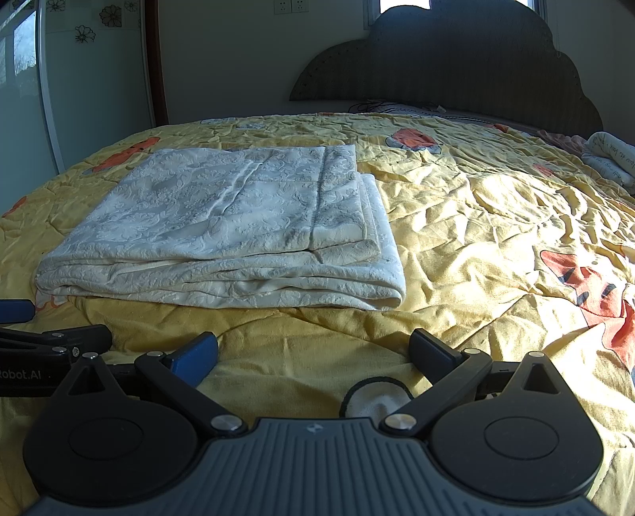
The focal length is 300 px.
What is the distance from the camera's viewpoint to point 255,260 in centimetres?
15.8

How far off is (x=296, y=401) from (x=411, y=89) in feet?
5.05

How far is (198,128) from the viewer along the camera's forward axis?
0.63 metres

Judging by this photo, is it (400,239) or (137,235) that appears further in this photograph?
(400,239)

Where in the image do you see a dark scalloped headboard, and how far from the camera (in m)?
(457, 60), 1.101 m

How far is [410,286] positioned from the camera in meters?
0.17

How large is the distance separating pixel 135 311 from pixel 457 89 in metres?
1.64

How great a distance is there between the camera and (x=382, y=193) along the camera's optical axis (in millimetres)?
280

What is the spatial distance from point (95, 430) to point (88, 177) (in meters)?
0.53

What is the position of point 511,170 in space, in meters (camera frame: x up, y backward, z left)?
(0.153, -0.361, -0.294)

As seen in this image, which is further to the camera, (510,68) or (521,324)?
(510,68)

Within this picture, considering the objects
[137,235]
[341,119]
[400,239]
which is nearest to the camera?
[137,235]

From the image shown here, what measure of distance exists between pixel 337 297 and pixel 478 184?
0.26 meters

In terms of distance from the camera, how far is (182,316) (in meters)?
0.15

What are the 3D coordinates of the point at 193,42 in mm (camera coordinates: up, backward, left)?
(1242, -1144, 681)

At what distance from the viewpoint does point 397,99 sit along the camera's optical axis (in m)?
1.26

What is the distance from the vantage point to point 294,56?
3.925 ft

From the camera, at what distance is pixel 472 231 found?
22.3 centimetres
